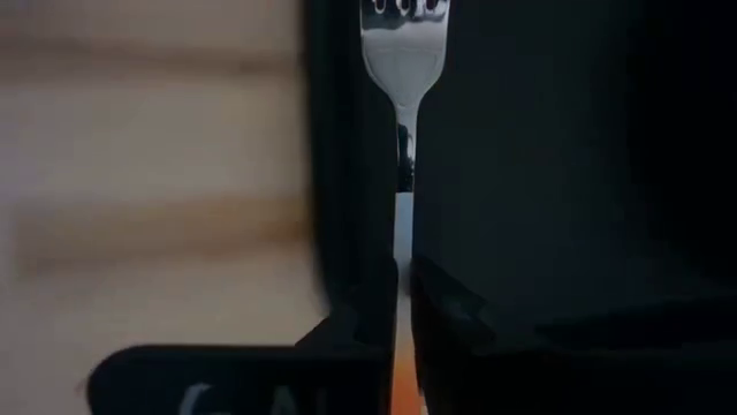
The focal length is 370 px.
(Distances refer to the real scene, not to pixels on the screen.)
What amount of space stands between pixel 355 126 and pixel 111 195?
97 millimetres

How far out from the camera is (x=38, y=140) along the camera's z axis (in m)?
0.133

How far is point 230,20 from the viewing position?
0.139m

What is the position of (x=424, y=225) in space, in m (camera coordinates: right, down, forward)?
(0.023, 0.006, 0.164)

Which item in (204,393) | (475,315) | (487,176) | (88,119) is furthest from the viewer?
(487,176)

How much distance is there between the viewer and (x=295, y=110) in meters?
0.148

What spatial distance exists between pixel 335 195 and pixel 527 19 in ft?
0.368

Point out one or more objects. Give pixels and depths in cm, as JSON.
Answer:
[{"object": "fork", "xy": [400, 69], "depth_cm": 9.5}]

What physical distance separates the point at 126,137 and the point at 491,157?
5.82 inches

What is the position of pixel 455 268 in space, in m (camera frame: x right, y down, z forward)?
(0.038, 0.026, 0.169)

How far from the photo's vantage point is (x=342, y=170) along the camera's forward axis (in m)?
0.154

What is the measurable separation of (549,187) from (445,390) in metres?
0.132

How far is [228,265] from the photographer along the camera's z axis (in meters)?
0.153

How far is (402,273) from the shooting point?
100 mm

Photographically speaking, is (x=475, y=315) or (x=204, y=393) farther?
(x=475, y=315)

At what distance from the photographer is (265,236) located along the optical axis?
6.05 inches

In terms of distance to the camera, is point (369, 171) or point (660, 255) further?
point (660, 255)

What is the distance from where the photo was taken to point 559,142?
0.171 meters
